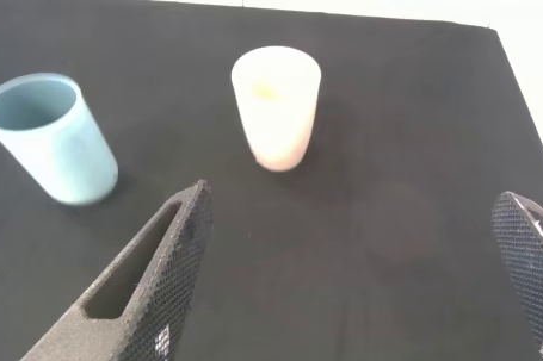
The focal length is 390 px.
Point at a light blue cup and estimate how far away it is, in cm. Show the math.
Pixel: (50, 144)
Endpoints: (24, 167), (87, 107)
Apparent size = sqrt((87 - 24)^2 + (167 - 107)^2) = 87 px
Physical size ≈ 7.2 cm
Depth = focal length * physical size / apparent size = 390 * 7.2 / 87 = 32.3 cm
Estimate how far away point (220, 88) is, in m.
0.479
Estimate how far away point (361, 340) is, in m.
0.316
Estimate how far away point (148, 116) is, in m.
0.444
